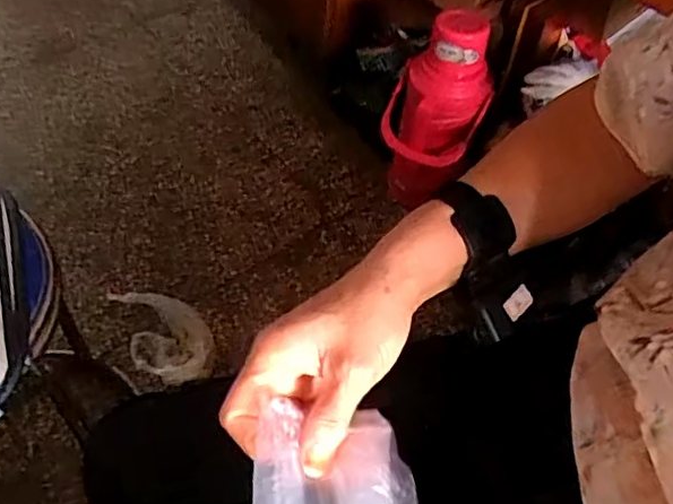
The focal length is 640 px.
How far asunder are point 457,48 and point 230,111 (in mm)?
599

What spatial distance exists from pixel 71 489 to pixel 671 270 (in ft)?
3.025

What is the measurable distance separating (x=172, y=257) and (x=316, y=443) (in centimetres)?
95.5

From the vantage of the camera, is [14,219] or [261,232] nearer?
[14,219]

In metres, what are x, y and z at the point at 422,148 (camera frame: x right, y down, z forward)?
(0.159, -0.192, 1.185)

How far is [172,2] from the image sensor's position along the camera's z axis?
1914 mm

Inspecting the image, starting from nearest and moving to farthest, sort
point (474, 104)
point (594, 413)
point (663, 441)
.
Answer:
point (663, 441) → point (594, 413) → point (474, 104)

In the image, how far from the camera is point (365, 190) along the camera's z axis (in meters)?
1.355

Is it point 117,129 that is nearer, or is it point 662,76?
point 662,76

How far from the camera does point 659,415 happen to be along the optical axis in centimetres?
33.0

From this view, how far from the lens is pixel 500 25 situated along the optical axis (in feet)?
3.963

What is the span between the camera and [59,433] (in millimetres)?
1015

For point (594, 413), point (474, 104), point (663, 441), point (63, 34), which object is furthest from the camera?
point (63, 34)

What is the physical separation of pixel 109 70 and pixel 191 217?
0.534 meters

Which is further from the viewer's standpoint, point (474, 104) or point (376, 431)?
point (474, 104)

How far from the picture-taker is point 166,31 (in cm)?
165.0

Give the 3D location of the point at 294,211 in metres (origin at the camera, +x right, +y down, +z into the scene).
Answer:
(-0.088, -0.084, 1.334)

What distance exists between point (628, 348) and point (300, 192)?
3.498ft

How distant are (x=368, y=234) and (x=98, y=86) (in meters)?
0.781

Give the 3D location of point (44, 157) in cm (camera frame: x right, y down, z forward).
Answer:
(-62.2, -20.1, 136.6)

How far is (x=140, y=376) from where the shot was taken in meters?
1.060

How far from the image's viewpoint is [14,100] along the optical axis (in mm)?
1497

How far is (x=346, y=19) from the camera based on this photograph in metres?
1.352
